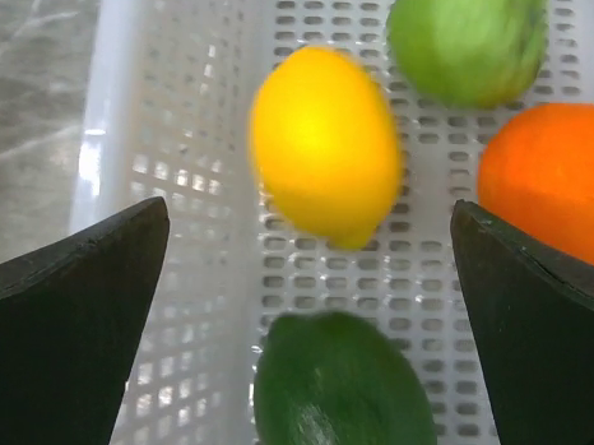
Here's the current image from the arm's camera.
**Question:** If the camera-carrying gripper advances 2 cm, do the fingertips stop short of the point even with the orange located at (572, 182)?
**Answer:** Yes.

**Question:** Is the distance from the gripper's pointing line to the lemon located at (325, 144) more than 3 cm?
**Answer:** No.

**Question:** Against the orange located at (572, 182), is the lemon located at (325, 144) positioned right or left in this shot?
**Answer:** Left.

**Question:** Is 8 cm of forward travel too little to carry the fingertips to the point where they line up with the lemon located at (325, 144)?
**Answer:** No.

